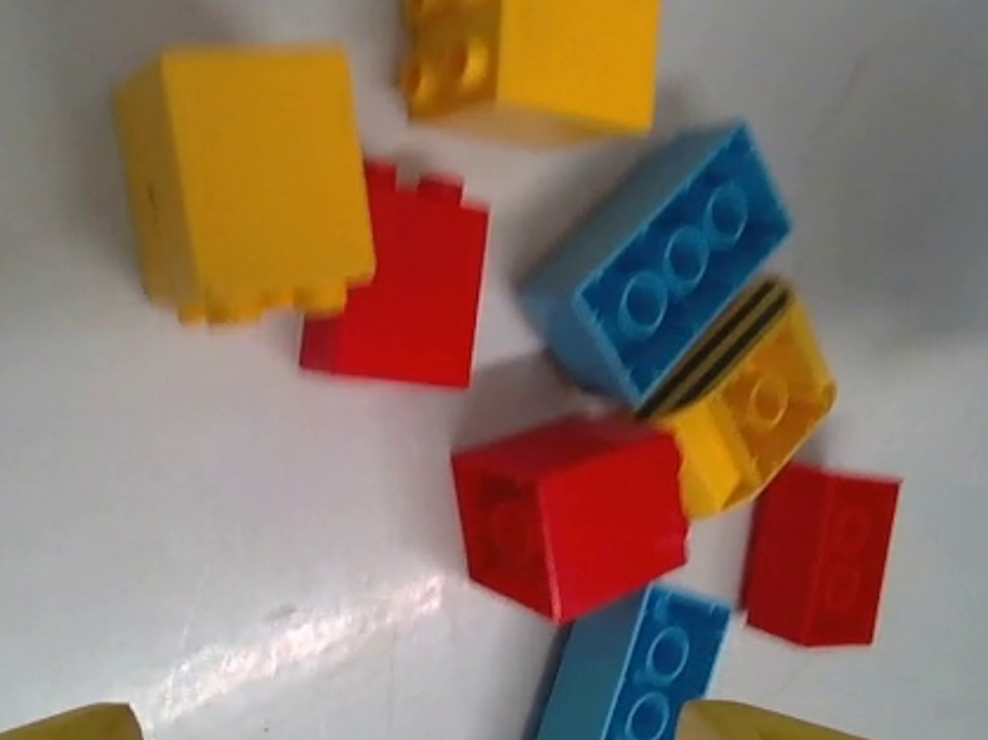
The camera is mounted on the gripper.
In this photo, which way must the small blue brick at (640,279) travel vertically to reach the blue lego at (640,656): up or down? Down.
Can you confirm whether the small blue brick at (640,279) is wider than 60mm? No.
